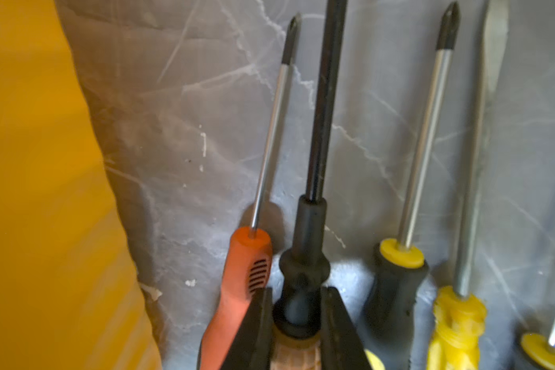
Prompt: Estimate the left/right move needed to align the gripper with the screwdriver near (249,253).
Response: left 1.3 cm

Prompt: How far ahead of your fingertips is the screwdriver near (249,253), counting only the way the gripper faces?
Response: 0.6 cm

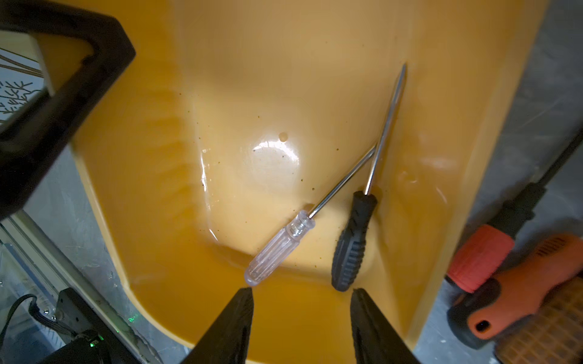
Prompt: Estimate the left/right move needed to align the gripper with the screwdriver near (282,244).
Response: left 1.0 cm

Prompt: How far ahead of your fingertips is the screwdriver near (282,244), counting only the way the gripper faces?
[1] 2.5 cm [2] 5.4 cm [3] 7.9 cm [4] 3.7 cm
Response: 2

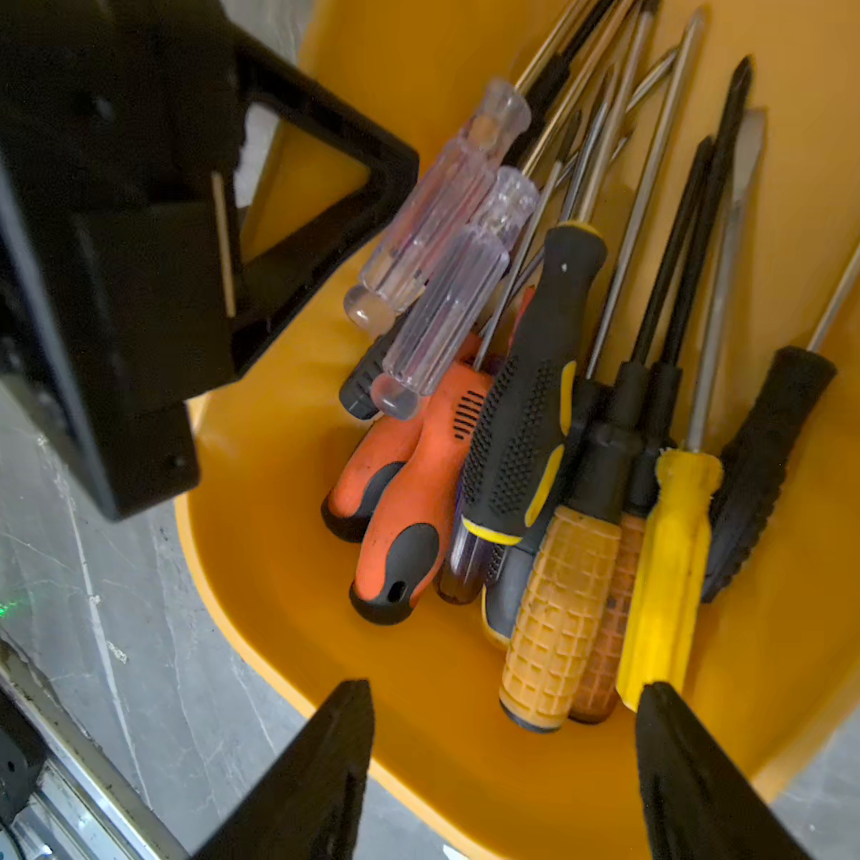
Prompt: Estimate the left/right move needed to align the gripper with the black-and-yellow handle near (525,416).
Response: right 1.0 cm

Prompt: How far ahead of your fingertips is the black-and-yellow handle near (525,416), counting only the way the gripper faces?
[1] 7.8 cm [2] 5.2 cm
Response: 2

